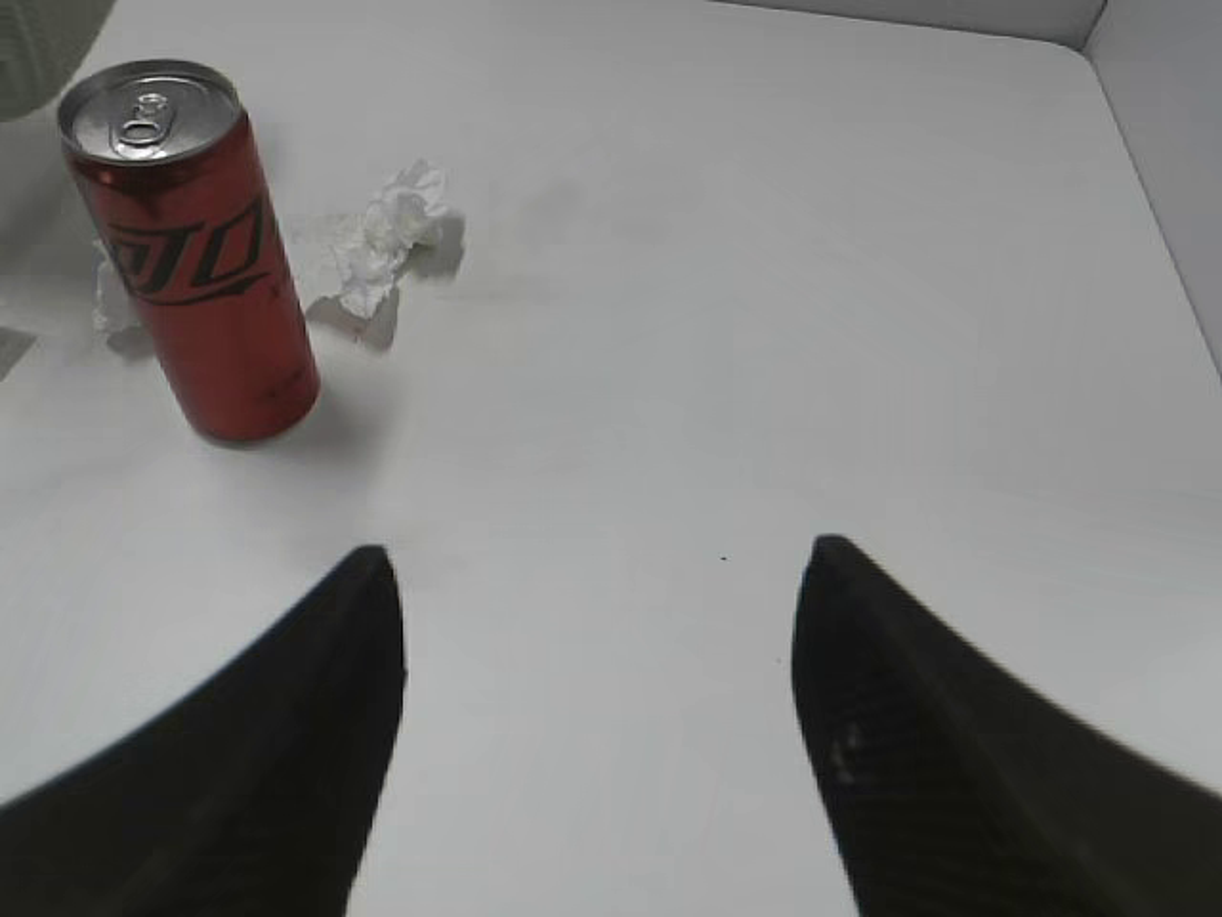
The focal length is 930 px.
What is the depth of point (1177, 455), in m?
0.413
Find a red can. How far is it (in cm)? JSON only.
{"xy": [159, 142], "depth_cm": 27.7}
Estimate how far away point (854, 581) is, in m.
0.104
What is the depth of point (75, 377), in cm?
39.4
